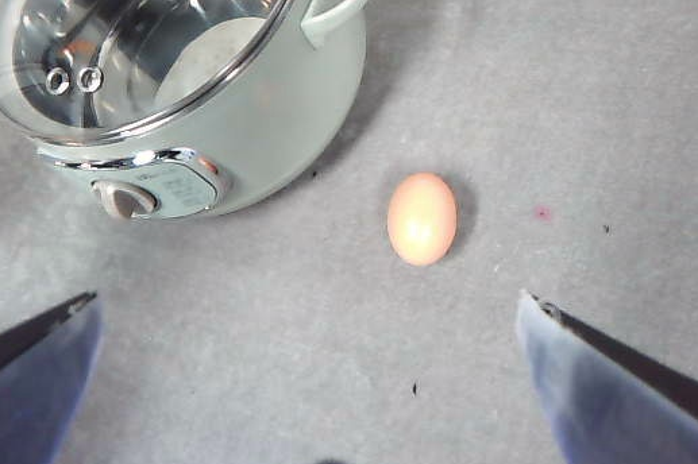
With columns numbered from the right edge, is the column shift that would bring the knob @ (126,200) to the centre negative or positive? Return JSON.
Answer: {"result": "negative"}
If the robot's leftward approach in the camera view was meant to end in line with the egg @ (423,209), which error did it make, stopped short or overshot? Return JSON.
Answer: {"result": "overshot"}
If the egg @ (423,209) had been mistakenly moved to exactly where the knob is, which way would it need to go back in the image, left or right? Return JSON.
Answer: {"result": "right"}
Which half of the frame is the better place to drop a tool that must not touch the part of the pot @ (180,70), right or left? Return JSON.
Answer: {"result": "right"}
